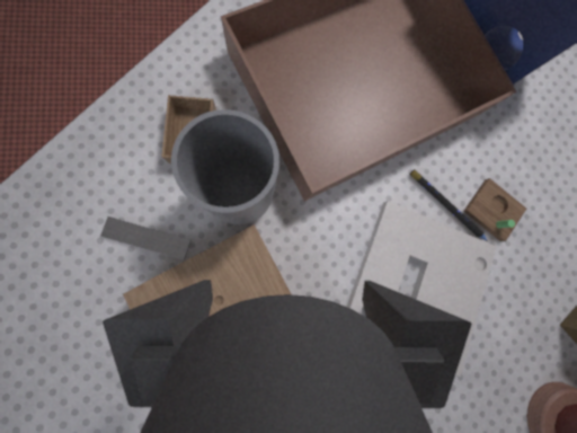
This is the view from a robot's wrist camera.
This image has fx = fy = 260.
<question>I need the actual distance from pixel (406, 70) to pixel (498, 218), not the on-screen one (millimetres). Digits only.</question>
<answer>241</answer>
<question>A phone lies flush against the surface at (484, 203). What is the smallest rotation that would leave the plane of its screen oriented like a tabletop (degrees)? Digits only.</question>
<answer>0</answer>
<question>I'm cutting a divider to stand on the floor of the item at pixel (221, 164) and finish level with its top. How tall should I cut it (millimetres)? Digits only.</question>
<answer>118</answer>
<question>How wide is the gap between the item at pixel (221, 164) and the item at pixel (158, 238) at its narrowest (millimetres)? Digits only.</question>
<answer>42</answer>
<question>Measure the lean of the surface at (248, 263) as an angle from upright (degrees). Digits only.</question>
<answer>90</answer>
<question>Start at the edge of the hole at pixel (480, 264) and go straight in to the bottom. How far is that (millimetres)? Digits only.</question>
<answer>5</answer>
